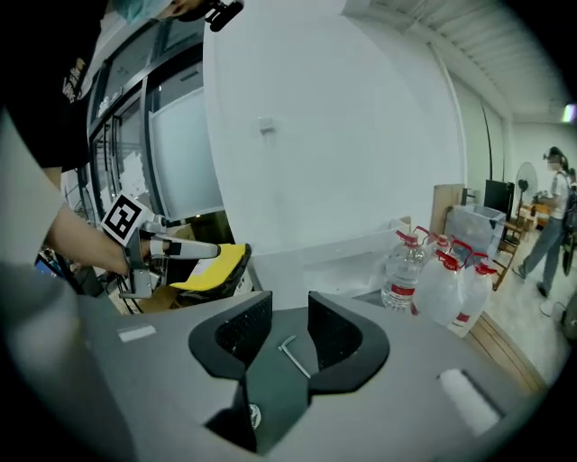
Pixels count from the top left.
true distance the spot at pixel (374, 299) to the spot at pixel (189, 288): 1.110 m.
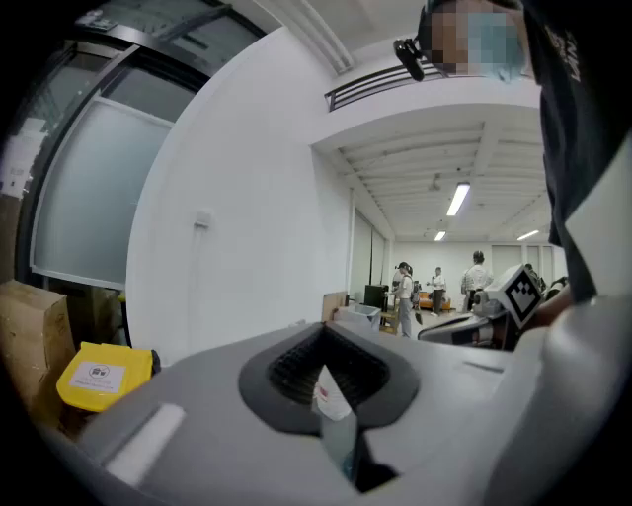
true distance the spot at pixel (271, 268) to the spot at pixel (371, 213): 2.929 m.
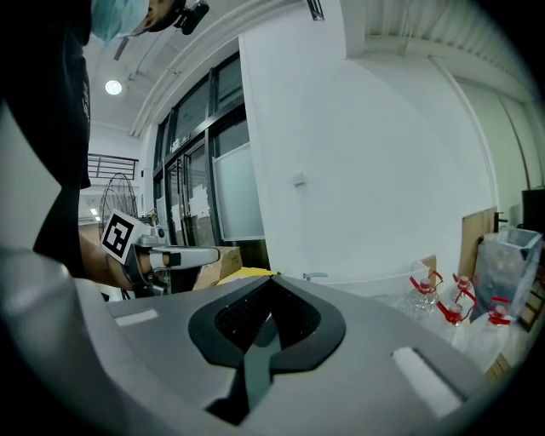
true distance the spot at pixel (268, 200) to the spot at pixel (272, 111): 0.841 m.
